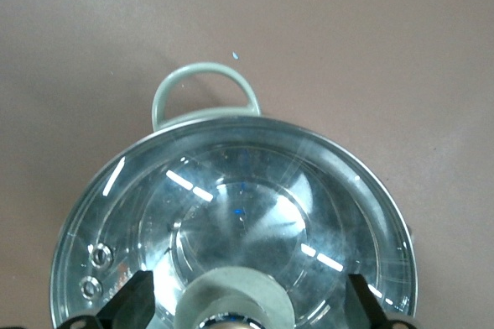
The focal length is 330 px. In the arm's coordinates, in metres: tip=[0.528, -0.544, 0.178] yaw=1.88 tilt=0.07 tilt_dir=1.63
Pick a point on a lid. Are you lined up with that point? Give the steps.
Lid: pixel (254, 193)
Going straight down, the gripper lands at: (249, 216)
Error right in the image ≈ 0.005 m
Error up in the image ≈ 0.023 m
Image right, in the arm's axes = (cos(yaw), sin(yaw)) = (cos(1.88), sin(1.88)) = (-0.304, 0.953)
Image up, in the arm's axes = (-sin(yaw), cos(yaw)) = (-0.953, -0.304)
Move = error right × image right + error up × image up = 0.005 × (-0.304, 0.953) + 0.023 × (-0.953, -0.304) = (-0.023, -0.002) m
Goal = tip + move = (0.528, -0.544) + (-0.023, -0.002) = (0.505, -0.546) m
Distance to move = √((-0.023)² + (-0.002)²) = 0.023 m
Lined up (within 0.02 m)? 0.023 ≥ 0.02, so no
